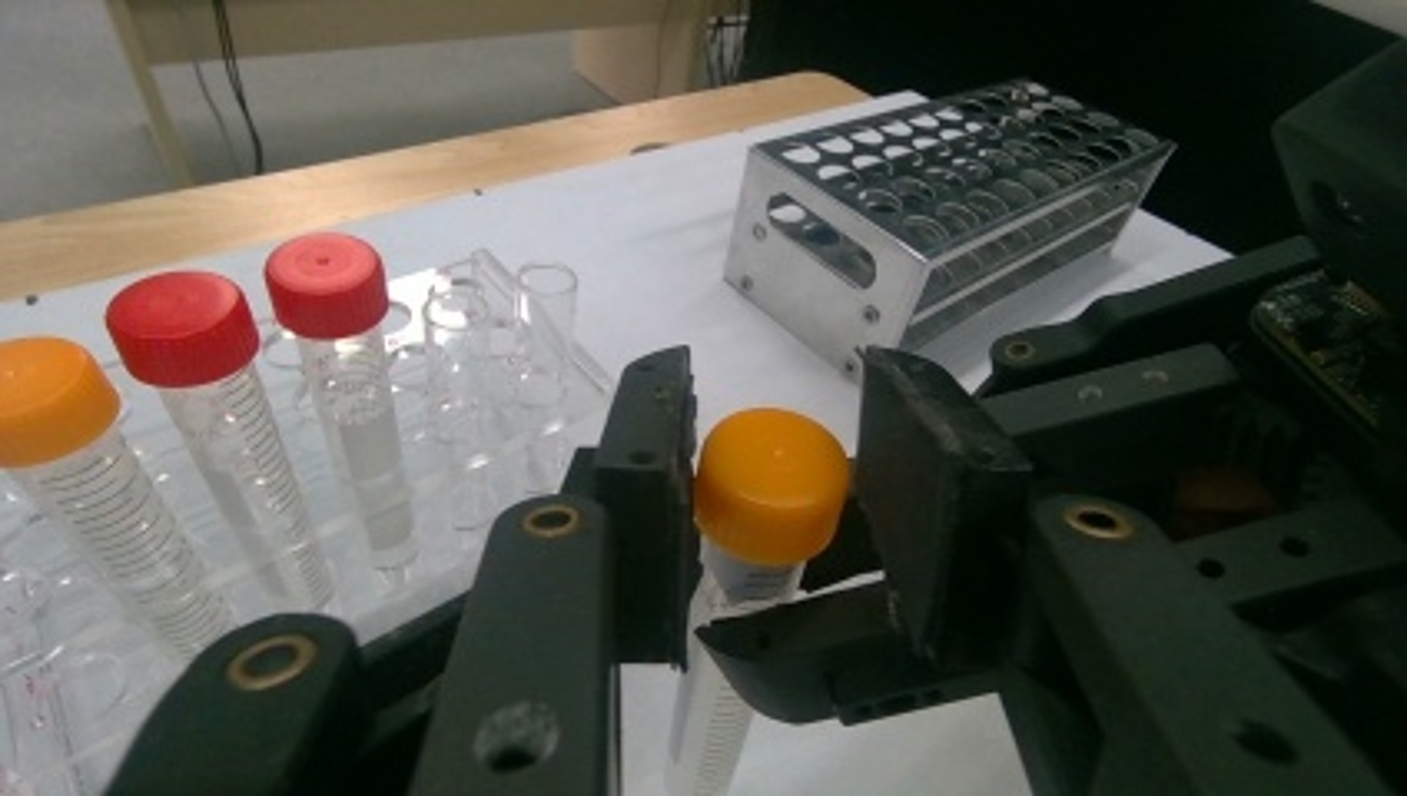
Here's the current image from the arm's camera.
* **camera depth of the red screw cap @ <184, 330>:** 12 cm.
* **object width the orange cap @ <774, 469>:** 2 cm.
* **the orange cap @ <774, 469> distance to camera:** 10 cm.
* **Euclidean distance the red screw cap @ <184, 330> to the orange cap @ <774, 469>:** 10 cm.
